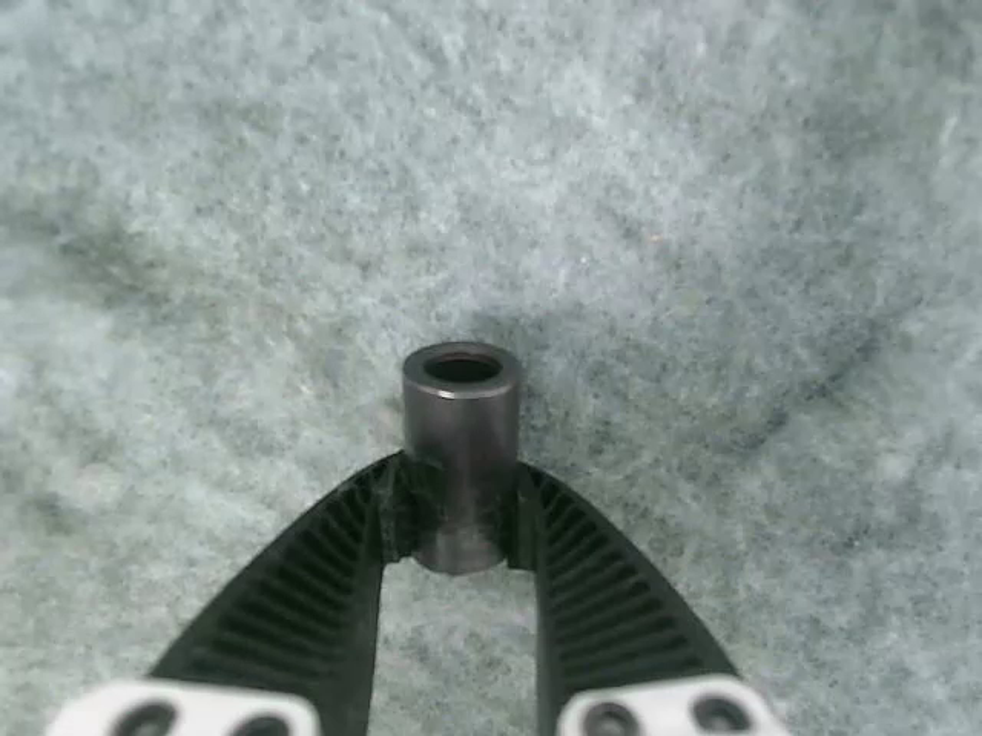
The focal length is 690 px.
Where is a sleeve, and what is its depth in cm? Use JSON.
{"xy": [461, 408], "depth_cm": 10.4}
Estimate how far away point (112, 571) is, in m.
0.13
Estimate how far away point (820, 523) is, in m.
0.14
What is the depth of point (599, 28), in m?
0.12
